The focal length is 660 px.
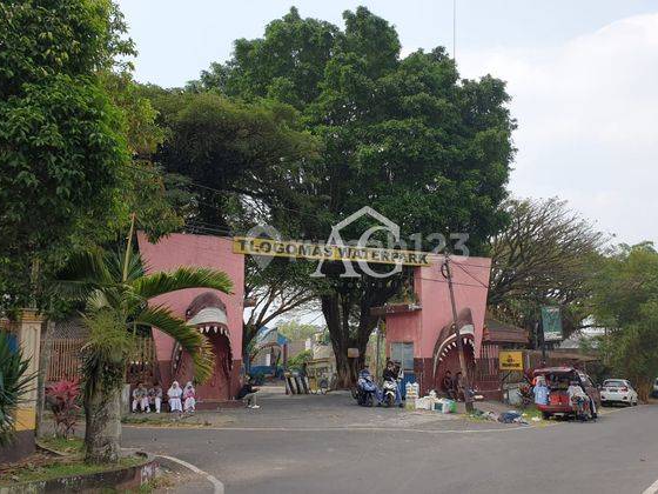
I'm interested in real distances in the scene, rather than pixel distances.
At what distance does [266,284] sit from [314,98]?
30.4 feet

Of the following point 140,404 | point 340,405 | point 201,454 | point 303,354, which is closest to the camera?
point 201,454

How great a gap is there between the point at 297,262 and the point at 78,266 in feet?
62.2

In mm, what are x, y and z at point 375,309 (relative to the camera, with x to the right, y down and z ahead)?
(1992, 2685, 27956)

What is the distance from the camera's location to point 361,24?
29.4 meters

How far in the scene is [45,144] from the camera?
6.93m

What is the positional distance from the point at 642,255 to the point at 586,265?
10.5ft

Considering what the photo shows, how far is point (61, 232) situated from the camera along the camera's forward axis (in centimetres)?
789

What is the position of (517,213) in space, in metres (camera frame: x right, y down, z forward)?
(10.24, -1.82, 35.18)

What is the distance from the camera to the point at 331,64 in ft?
89.8

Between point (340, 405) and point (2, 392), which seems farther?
point (340, 405)

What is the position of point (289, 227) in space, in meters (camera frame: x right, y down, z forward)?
(-1.62, -0.81, 27.33)

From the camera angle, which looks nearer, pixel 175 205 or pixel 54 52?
pixel 54 52

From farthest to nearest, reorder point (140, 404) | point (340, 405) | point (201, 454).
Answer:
point (340, 405)
point (140, 404)
point (201, 454)

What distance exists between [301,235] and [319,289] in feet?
8.11

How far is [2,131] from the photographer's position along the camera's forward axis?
6.74 meters

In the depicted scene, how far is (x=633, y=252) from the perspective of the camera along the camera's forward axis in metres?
35.3

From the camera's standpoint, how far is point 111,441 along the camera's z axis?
1010cm

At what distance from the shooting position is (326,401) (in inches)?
998

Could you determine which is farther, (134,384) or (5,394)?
(134,384)

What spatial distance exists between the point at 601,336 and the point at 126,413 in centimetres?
2723

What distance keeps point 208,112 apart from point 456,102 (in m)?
11.7

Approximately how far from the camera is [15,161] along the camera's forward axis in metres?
6.79
